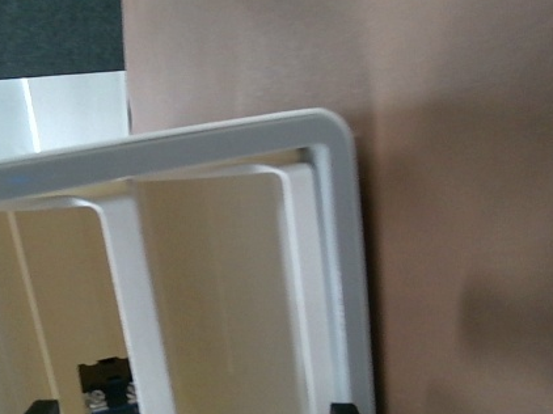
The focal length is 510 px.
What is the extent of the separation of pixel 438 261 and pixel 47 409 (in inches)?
5.12

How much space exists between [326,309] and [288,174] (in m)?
0.06

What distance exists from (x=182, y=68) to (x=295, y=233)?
0.24 meters

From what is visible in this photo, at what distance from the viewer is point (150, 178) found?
169mm

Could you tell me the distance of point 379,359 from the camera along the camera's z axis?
210mm

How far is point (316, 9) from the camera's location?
0.22 m

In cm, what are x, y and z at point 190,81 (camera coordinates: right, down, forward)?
(-6.4, -9.2, 37.6)

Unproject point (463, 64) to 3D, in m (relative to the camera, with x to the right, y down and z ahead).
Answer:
(0.052, -0.040, 0.152)

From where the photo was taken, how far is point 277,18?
247 mm

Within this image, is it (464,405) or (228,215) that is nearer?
(464,405)

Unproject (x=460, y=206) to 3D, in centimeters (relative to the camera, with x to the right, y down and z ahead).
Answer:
(5.5, 0.0, 16.1)

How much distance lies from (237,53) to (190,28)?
0.284 ft

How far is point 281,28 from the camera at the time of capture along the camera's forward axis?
24.5cm

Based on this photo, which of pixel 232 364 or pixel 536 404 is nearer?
pixel 536 404

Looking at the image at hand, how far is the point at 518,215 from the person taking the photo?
14.2cm

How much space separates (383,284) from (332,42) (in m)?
0.10

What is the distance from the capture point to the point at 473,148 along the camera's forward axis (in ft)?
0.50

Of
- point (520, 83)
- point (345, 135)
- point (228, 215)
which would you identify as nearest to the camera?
point (520, 83)

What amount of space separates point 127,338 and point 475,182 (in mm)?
121

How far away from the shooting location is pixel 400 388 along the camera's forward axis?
0.20 meters

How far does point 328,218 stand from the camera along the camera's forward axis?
19.3 centimetres

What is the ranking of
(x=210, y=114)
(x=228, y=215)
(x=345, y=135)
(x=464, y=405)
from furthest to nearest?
(x=210, y=114)
(x=228, y=215)
(x=345, y=135)
(x=464, y=405)

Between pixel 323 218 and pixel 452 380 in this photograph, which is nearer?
pixel 452 380
